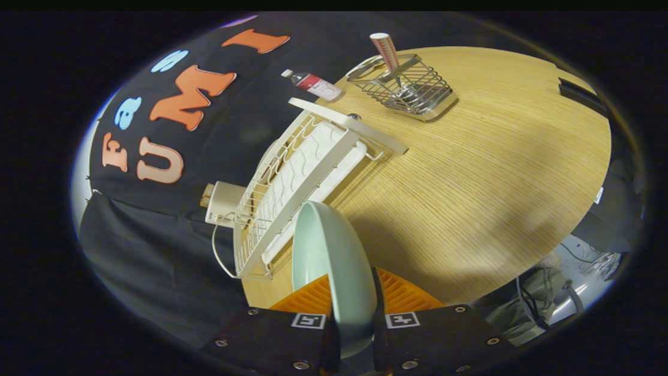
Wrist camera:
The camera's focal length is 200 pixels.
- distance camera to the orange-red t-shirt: not in the image
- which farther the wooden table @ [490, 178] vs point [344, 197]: point [344, 197]
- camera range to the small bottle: 43.5 cm
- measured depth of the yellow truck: no yellow truck in this image
